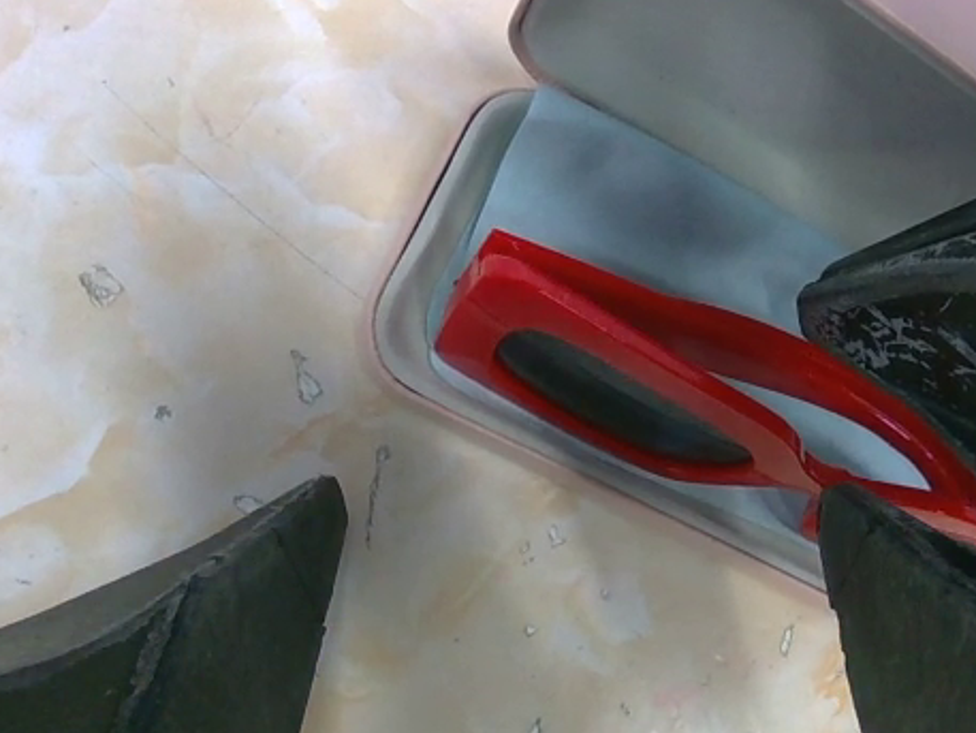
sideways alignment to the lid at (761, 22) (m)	right 0.027
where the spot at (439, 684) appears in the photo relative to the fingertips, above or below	below
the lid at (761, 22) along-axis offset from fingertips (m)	0.042
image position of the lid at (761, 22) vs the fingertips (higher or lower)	higher
